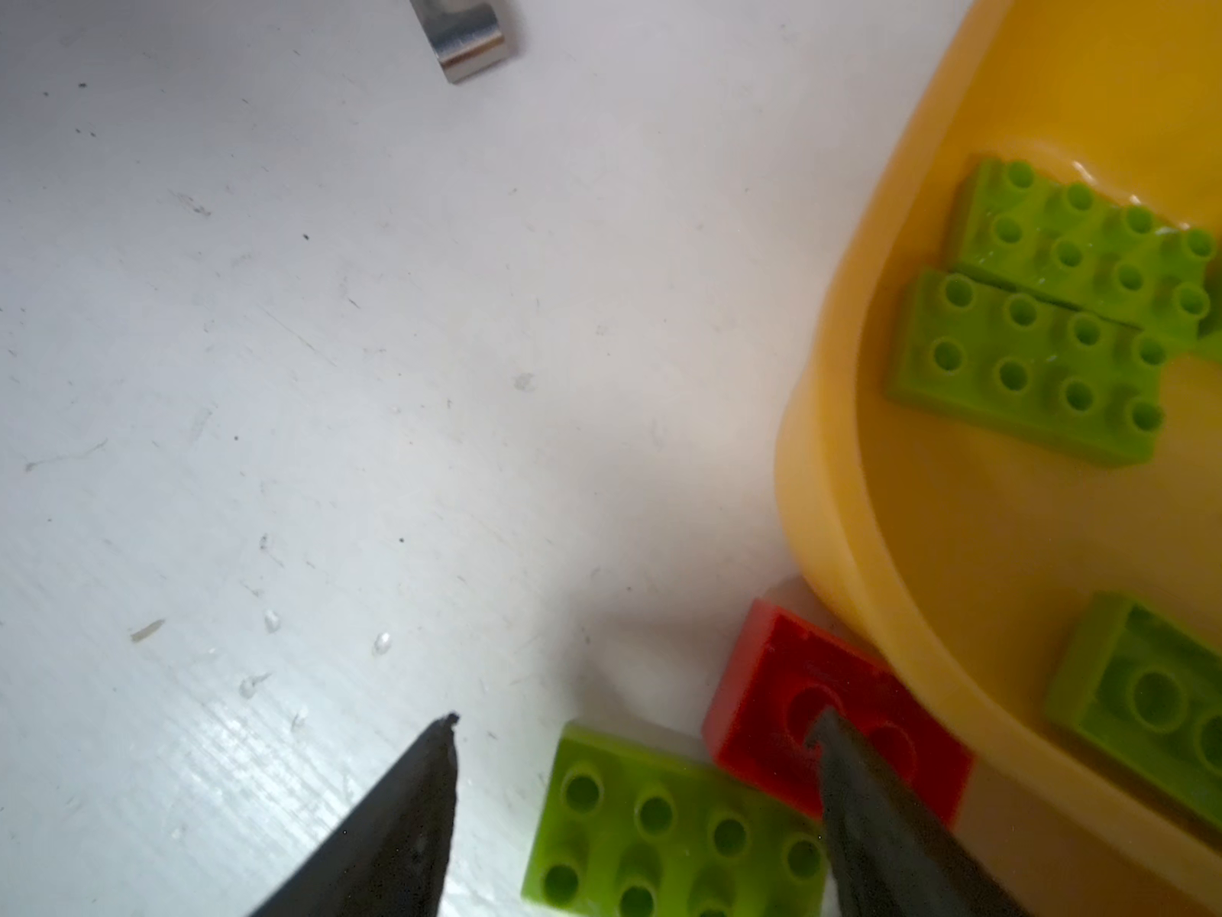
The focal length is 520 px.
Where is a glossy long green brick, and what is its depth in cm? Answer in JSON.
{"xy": [1007, 361], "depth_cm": 12.4}
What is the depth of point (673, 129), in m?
0.152
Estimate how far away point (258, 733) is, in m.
0.122
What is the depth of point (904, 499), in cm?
13.2
